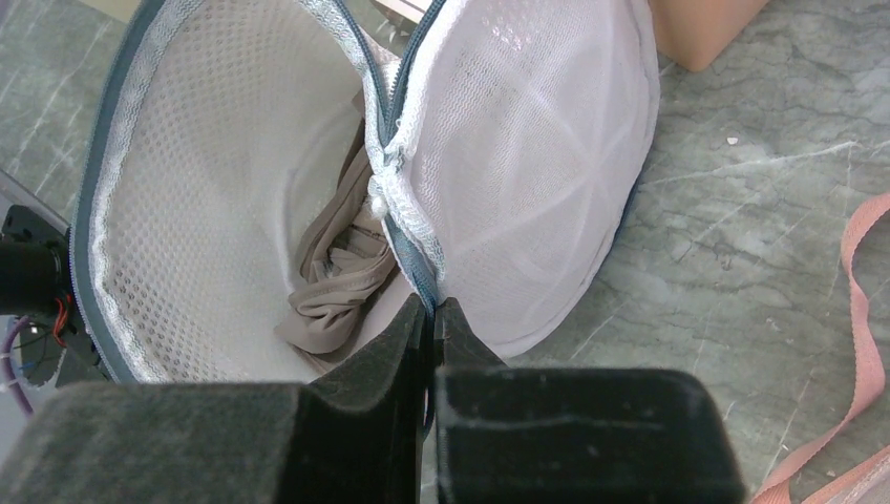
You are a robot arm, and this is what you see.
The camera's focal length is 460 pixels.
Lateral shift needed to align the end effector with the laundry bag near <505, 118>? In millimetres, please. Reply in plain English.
Laterally, the laundry bag near <505, 118> lies away from the gripper tips by 21mm right.
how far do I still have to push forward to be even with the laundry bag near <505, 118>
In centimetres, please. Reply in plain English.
In the pointing direction, the distance still to close between the jaws and the laundry bag near <505, 118> is 3.5cm.
